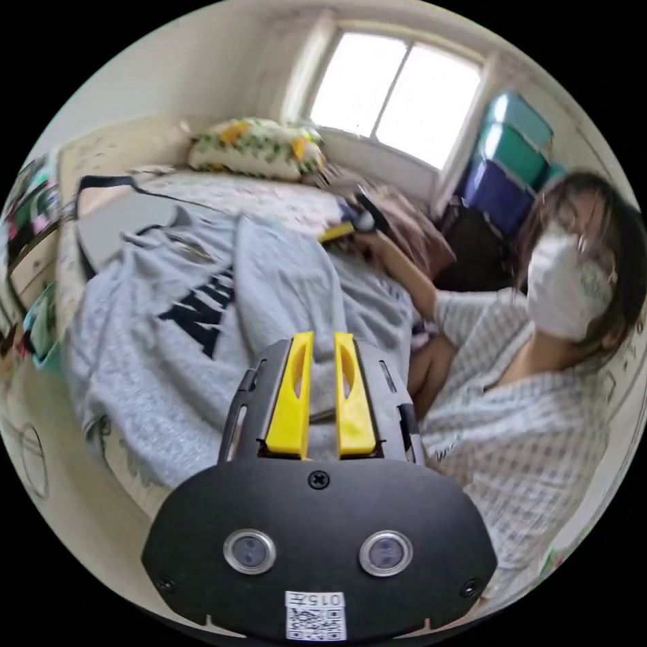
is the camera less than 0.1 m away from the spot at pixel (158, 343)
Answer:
no
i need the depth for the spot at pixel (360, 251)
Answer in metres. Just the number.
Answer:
0.539
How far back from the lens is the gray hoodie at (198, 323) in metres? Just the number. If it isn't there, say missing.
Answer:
0.245
